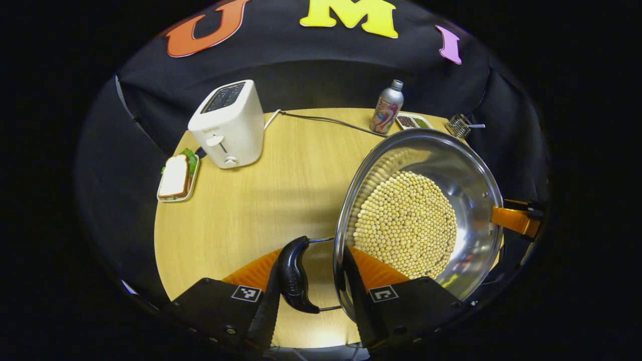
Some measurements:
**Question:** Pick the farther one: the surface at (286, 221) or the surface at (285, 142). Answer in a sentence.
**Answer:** Seen from the camera, of the surface at (286, 221) and the surface at (285, 142) the further one is the surface at (285, 142).

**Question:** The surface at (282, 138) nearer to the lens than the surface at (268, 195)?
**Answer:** no

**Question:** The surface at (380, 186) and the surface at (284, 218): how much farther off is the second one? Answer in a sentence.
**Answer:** The depth offset of the surface at (284, 218) relative to the surface at (380, 186) is 0.102 meters.

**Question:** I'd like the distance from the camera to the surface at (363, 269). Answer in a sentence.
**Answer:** Seen from the camera, the surface at (363, 269) lies at a depth of 0.094 meters.

